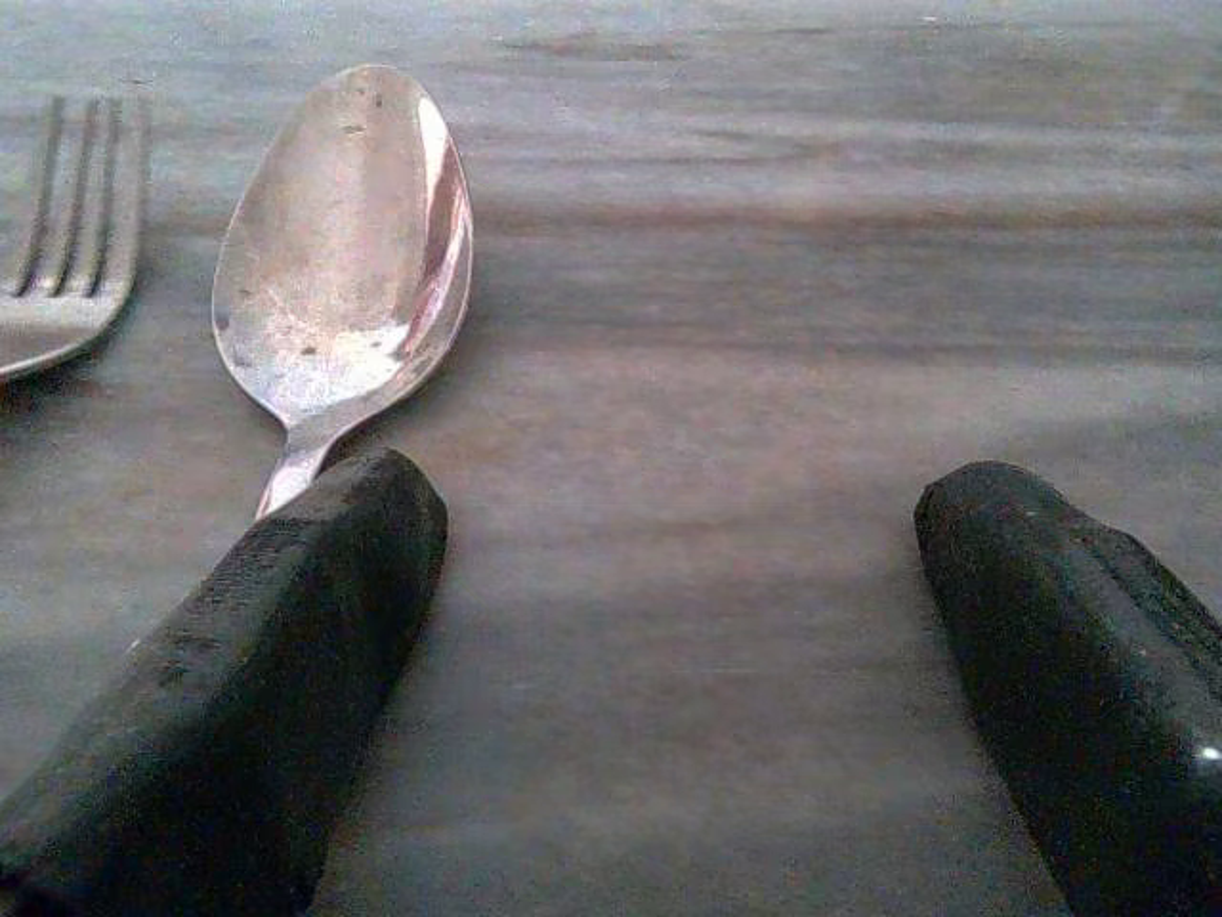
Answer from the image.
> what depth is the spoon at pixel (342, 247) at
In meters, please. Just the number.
0.118
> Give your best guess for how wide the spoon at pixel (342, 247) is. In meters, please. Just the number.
0.040
